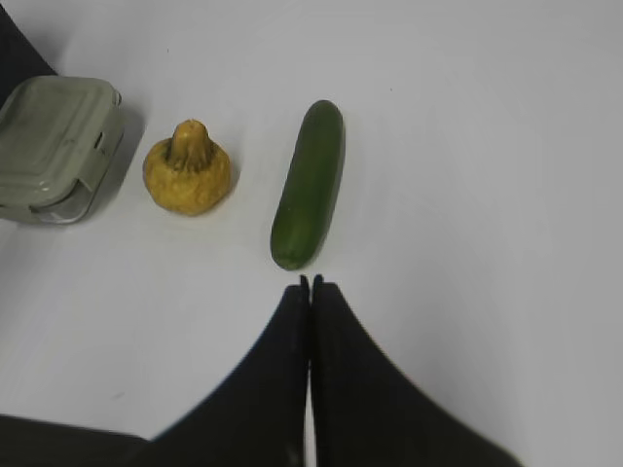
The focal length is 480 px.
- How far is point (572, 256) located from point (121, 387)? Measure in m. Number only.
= 0.359
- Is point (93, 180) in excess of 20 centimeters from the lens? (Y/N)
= Y
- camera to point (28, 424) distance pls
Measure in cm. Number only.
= 33.9
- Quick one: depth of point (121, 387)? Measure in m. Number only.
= 0.349
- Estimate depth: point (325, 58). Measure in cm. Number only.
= 52.9
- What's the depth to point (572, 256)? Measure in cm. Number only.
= 38.3
